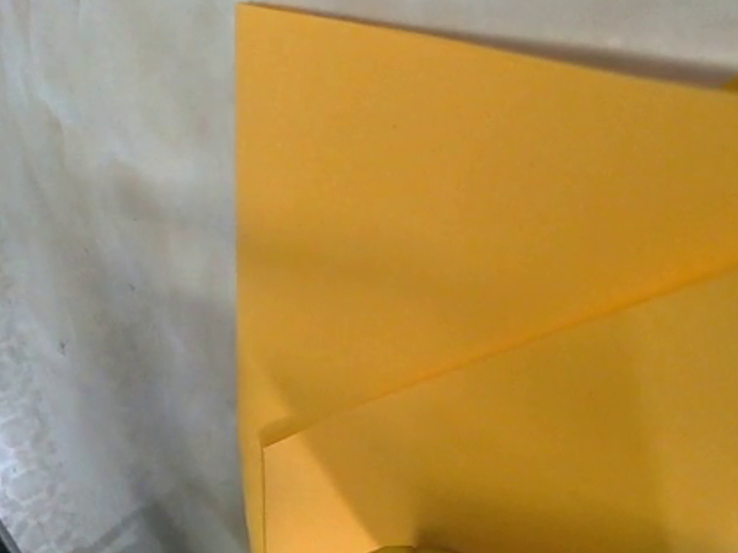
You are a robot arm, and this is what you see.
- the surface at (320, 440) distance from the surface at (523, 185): 5.6 centimetres.
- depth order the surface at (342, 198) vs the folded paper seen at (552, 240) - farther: The surface at (342, 198).
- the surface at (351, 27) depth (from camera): 7.6 centimetres.
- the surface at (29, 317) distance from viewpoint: 22.7 centimetres.
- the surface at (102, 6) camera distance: 12.4 centimetres.
